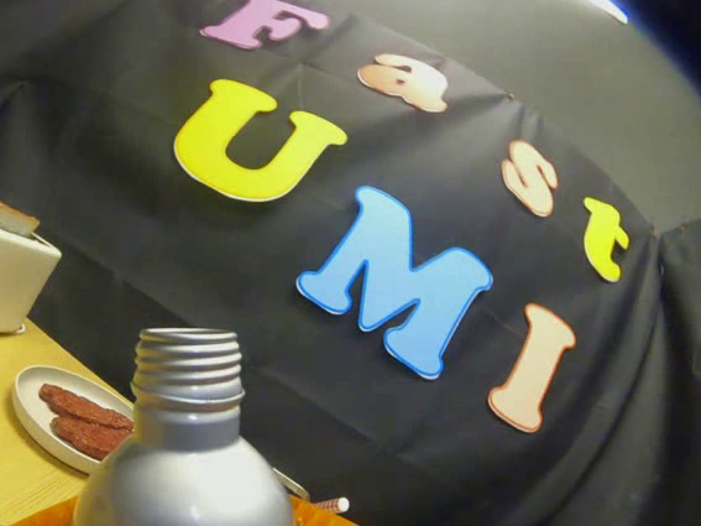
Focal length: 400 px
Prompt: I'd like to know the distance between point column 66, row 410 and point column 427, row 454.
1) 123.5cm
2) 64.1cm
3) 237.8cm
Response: 2)

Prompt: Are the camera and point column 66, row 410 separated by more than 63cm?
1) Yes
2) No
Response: 2)

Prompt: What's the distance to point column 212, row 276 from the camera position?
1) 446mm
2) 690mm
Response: 2)

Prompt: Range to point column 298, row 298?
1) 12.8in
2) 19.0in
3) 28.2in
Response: 3)

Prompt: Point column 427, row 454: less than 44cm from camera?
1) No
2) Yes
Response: 1)

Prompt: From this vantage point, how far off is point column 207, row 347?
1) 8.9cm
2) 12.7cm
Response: 1)

